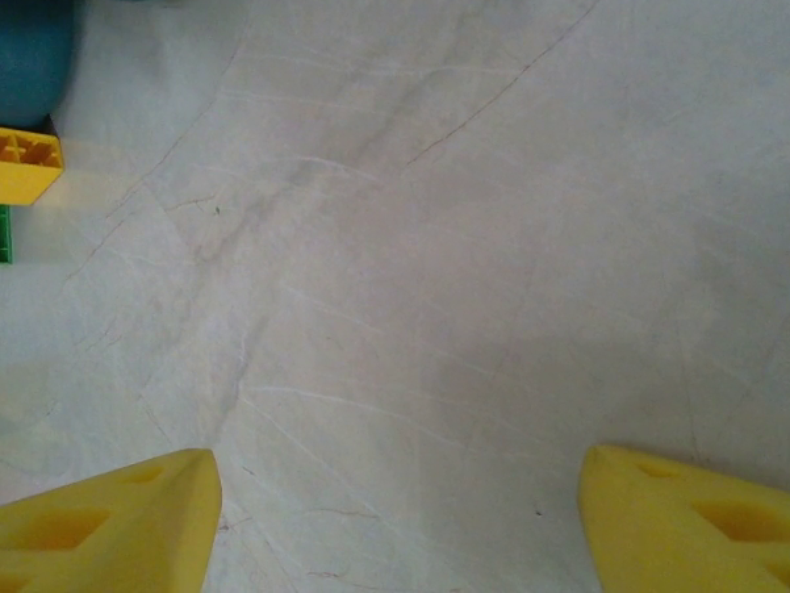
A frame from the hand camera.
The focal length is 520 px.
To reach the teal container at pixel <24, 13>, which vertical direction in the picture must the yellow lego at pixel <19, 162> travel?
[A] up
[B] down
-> [A]
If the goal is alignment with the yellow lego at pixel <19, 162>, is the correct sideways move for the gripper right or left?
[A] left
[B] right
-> [A]
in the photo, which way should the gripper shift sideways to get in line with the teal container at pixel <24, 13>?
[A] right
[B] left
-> [B]
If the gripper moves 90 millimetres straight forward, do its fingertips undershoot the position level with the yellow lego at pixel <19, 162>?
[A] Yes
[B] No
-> [A]
